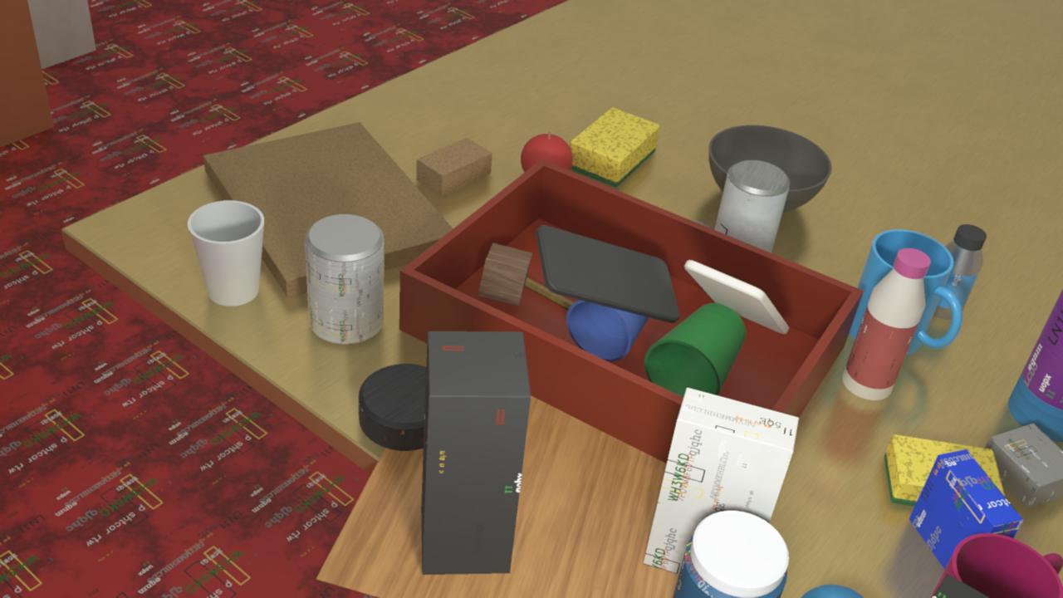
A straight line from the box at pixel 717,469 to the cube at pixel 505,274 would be 38 centimeters long.
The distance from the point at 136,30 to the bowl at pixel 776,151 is 238 centimeters.
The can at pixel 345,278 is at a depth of 105 centimeters.
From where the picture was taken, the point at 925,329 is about 116 centimeters away.
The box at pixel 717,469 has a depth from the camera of 84 centimeters.
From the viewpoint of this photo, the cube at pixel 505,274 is 114 centimeters away.
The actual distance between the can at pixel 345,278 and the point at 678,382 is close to 33 centimeters.
